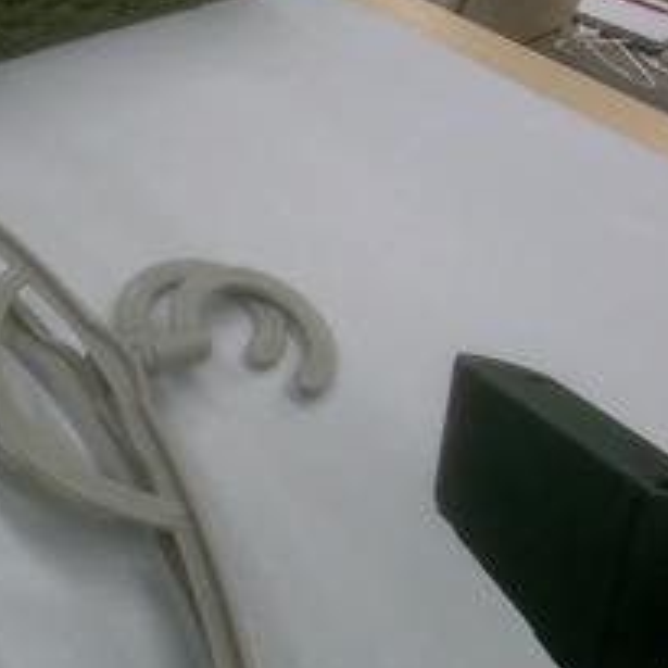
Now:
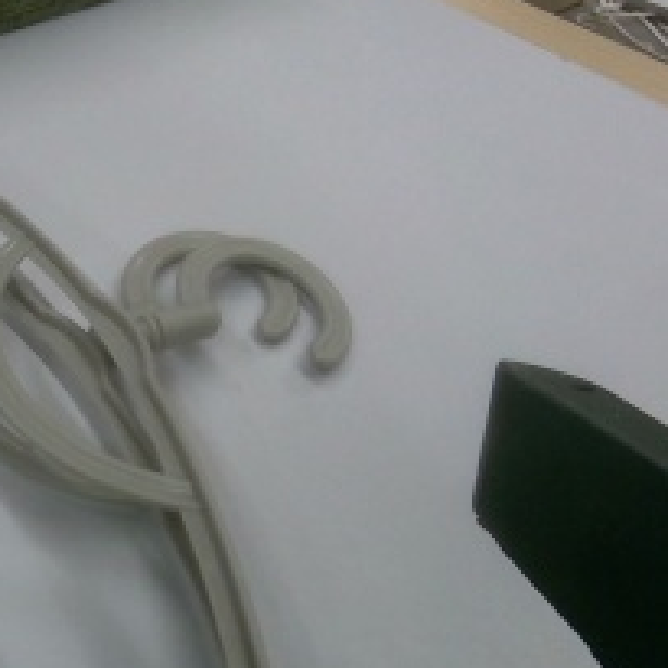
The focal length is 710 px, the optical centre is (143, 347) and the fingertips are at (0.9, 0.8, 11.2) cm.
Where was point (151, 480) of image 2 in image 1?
[145, 501]
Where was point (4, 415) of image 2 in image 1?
[5, 437]
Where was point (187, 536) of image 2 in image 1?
[180, 554]
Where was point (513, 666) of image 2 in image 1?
out of view
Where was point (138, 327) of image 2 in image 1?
[133, 353]
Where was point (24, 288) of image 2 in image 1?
[24, 314]
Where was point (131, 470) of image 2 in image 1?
[127, 492]
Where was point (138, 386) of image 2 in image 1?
[133, 410]
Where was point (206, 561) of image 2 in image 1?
[198, 579]
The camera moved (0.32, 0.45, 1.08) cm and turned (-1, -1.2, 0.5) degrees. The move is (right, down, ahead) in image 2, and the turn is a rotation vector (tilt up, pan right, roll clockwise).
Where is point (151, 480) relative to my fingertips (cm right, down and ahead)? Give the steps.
Match in image 1: (145, 501)
Lens distortion: small
Corrected for the turn = (145, 501) rotated by (1, 1.2, -0.5) degrees = (161, 488)
Disparity in x = 161 - 151 = 10 px
Pixels from centre = 161 - 143 = 18 px
Depth = (focal length * move right - pixels from centre * move ahead) / disparity = (710 * 0.32 - 18 * 1.08) / 10 = (227.2 - 19.44) / 10 = 207.76 / 10 = 20.8 cm
Right of the camera = (x - centre x) * depth / focal length = (151 - 143) * 20.8 / 710 = 0.2 cm
Down from the camera = (y - centre y) * depth / focal length = (480 - 347) * 20.8 / 710 = 3.9 cm
From the fingertips = (right, down, depth) - fingertips = (0.2, 3.9, 20.8) - (0.9, 0.8, 11.2) = (-0.7, 3.1, 9.6) cm
If I closed now, would that point be between the fingertips? no
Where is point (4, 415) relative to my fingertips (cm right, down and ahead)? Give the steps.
Match in image 1: (5, 437)
Lens distortion: small
Corrected for the turn = (5, 437) rotated by (1, 1.2, -0.5) degrees = (21, 425)
Disparity in x = 21 - 4 = 17 px
Pixels from centre = 21 - 143 = -122 px
Depth = (focal length * move right - pixels from centre * move ahead) / disparity = (710 * 0.32 - (-122) * 1.08) / 17 = (227.2 - (-131.76)) / 17 = 358.96 / 17 = 21.1 cm
Right of the camera = (x - centre x) * depth / focal length = (4 - 143) * 21.1 / 710 = -4.1 cm
Down from the camera = (y - centre y) * depth / focal length = (415 - 347) * 21.1 / 710 = 2.0 cm
From the fingertips = (right, down, depth) - fingertips = (-4.1, 2.0, 21.1) - (0.9, 0.8, 11.2) = (-5.0, 1.2, 9.9) cm
If I closed now, would that point be between the fingertips? no
